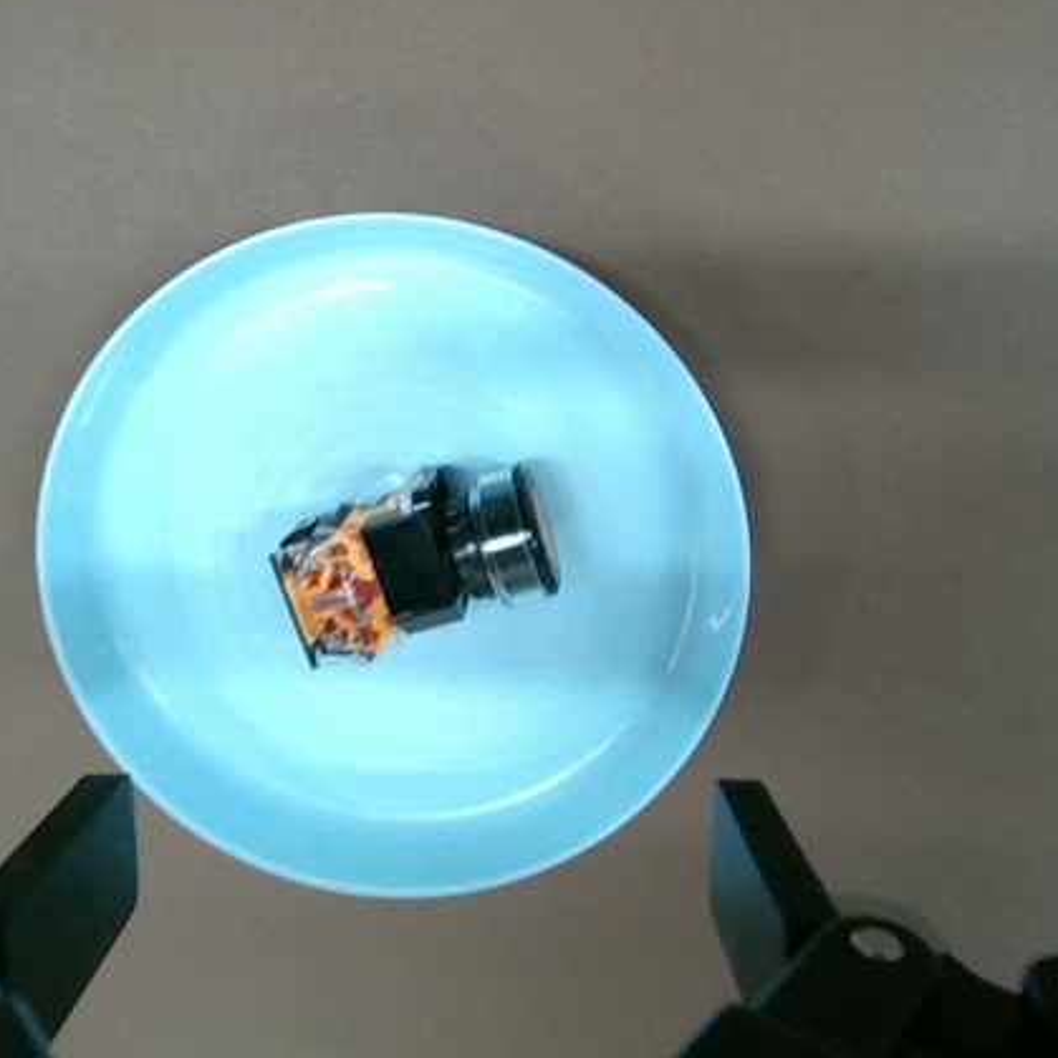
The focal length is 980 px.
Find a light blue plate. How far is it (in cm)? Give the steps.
Pixel: (339, 352)
Endpoints: (39, 555), (748, 555)
Apparent span = 748 - 39 = 709 px
True span ≈ 18.4 cm
Depth = focal length · true span / apparent span = 980 · 18.4 / 709 = 25.4 cm
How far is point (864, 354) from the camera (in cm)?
25.5
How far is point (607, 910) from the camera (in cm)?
29.3
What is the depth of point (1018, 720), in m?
0.275
